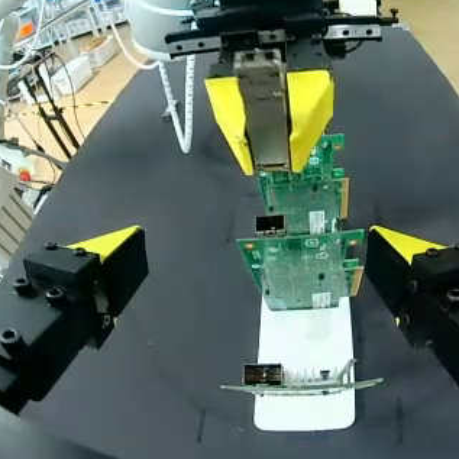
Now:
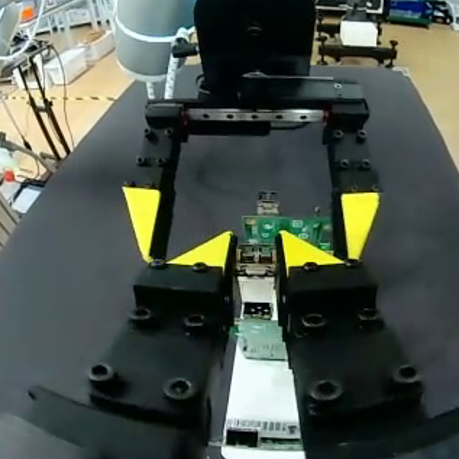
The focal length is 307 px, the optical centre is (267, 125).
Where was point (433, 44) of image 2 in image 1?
[434, 9]
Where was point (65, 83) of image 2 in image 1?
[73, 92]
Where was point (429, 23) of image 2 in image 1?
out of view
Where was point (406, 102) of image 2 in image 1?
[410, 52]
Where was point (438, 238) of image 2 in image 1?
out of view
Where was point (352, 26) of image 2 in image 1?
out of view
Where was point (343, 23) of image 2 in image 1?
out of view
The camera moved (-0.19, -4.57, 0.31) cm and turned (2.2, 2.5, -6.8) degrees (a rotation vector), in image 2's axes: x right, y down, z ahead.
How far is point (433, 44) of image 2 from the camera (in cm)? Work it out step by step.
Same point in image 1: (434, 9)
Lens distortion: too large to triangulate
Depth ≈ 285.1 cm
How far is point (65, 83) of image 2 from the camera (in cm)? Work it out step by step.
Same point in image 1: (73, 92)
Lens distortion: too large to triangulate
Depth ≈ 260.9 cm
